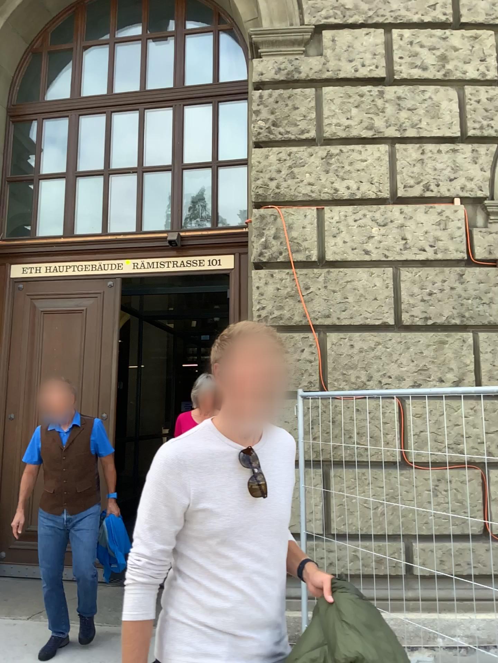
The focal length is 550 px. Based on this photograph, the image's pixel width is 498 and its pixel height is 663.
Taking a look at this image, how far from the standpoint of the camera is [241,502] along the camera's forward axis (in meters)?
1.53

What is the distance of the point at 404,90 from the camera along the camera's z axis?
14.7ft

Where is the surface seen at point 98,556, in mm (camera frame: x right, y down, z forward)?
(-1024, 1539, 3736)

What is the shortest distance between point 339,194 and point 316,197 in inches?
7.3

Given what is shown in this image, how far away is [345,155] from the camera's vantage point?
4426mm

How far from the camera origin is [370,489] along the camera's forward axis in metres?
3.99

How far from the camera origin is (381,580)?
12.9ft

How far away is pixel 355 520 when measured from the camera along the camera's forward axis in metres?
3.98

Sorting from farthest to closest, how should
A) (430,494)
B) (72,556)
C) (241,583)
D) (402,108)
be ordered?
(402,108), (430,494), (72,556), (241,583)

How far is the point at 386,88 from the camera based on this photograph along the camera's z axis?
4.49 m

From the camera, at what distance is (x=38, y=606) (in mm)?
4637

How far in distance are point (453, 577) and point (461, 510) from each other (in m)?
0.47

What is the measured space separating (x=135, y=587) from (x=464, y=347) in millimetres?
3358

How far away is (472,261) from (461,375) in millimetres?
893

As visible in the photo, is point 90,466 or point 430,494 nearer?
point 90,466

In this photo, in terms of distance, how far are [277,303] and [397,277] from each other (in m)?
0.94

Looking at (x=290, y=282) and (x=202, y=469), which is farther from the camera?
(x=290, y=282)

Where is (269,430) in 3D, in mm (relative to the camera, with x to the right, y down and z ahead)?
(60, 308, 1693)

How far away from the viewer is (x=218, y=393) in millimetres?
1601

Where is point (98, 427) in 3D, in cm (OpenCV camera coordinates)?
(-105, 68, 382)

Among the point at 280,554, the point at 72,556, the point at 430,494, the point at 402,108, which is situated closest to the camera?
the point at 280,554

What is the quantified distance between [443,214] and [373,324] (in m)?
1.04
